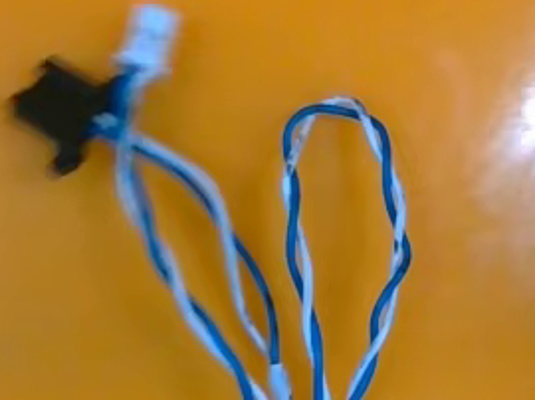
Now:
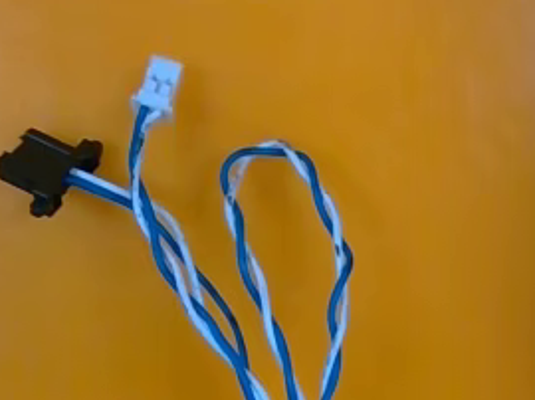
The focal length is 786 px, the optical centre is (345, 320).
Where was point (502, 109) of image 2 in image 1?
out of view
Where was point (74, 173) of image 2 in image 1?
moved
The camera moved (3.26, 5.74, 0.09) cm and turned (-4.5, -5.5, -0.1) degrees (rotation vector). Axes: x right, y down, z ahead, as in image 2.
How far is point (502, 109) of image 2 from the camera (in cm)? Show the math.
In image 1: out of view, so can't triangulate
Estimated depth ~ 11.9 cm
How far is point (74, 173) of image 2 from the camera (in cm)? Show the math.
In image 1: it moved, so can't triangulate
Estimated depth ~ 11.2 cm
